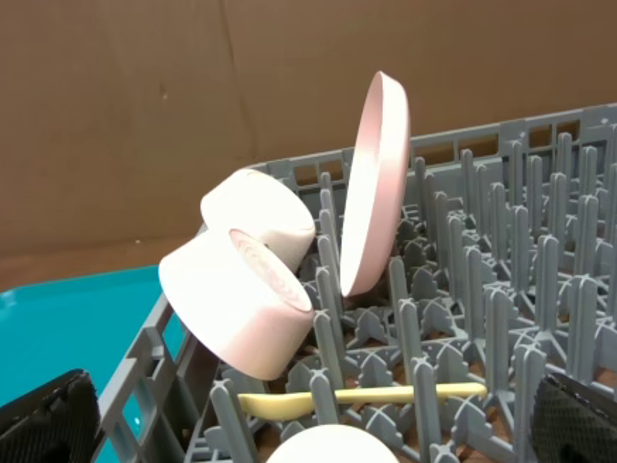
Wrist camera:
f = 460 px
Prompt: Distance from camera: which is greater, the point at (95, 86) or the point at (342, 381)?
Response: point at (95, 86)

Prompt: Range to the point at (4, 243) (centimetres)?
Response: 75.3

Prompt: Given 20 centimetres, is the point at (499, 257) nearer the camera than that?
Response: no

Prompt: How far apart, point to point, are the point at (445, 381) and the point at (136, 308) (centimetres)?
Response: 34.6

Prompt: Depth estimate for the point at (414, 154), please. (Unit: centimetres)
Response: 56.9

Prompt: How far is the point at (136, 308) from me, looking through this camera (centimetres)?
Response: 51.4

Prompt: What's the depth of the point at (445, 381) in this frame (centimetres)?
Response: 32.6

